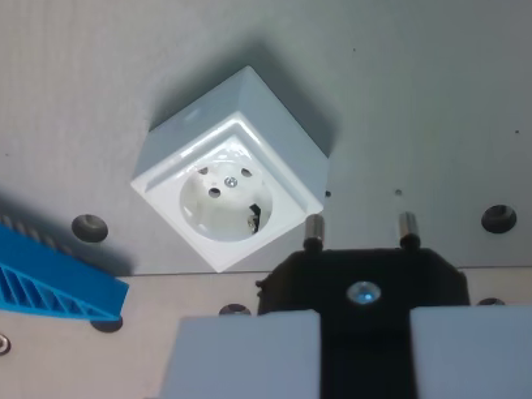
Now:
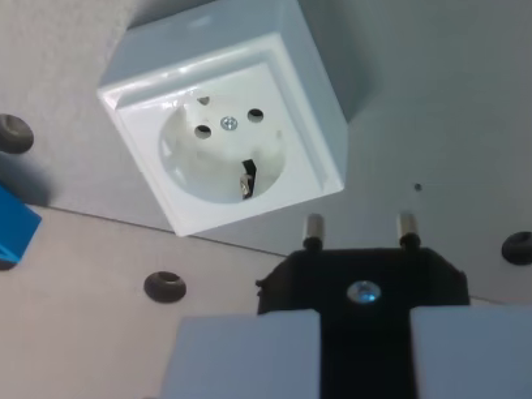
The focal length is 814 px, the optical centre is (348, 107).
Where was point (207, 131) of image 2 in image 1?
[217, 191]
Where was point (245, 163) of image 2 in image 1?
[252, 207]
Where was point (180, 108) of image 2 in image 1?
[190, 180]
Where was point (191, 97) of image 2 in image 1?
[194, 171]
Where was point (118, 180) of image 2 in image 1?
[175, 243]
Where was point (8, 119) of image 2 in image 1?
[87, 217]
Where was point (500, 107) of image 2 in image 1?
[438, 116]
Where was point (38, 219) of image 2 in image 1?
[127, 286]
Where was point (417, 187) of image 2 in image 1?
[398, 192]
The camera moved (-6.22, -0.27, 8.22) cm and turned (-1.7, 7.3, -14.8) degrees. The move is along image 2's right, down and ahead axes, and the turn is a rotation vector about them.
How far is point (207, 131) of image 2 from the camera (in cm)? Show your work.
Match in image 1: (217, 191)
Lens distortion: small
With the camera's turn undone = (217, 191) rotated by (1.7, -7.3, 14.8) degrees = (95, 118)
Shift in x = 95 - 207 = -112 px
Pixels from centre = 95 - 348 = -253 px
Depth = (focal length × move right - pixels from centre × move ahead) / shift = (814 × (-6.22) - (-253) × 8.22) / (-112) = (-5063.08 - (-2079.66)) / (-112) = -2983.42 / (-112) = 26.6 cm
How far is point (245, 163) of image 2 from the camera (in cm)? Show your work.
Match in image 1: (252, 207)
Lens distortion: small
With the camera's turn undone = (252, 207) rotated by (1.7, -7.3, 14.8) degrees = (126, 143)
Shift in x = 126 - 245 = -119 px
Pixels from centre = 126 - 348 = -222 px
Depth = (focal length × move right - pixels from centre × move ahead) / shift = (814 × (-6.22) - (-222) × 8.22) / (-119) = (-5063.08 - (-1824.84)) / (-119) = -3238.24 / (-119) = 27.2 cm
